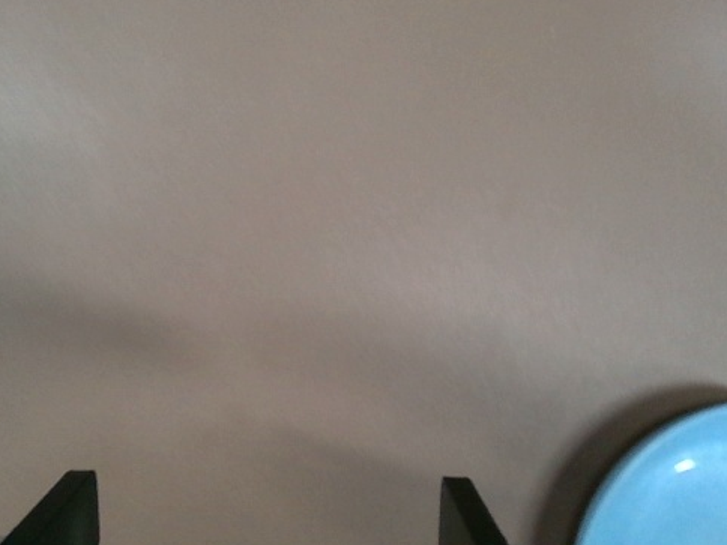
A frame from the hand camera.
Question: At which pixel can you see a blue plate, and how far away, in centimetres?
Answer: (693, 494), 32.7 cm

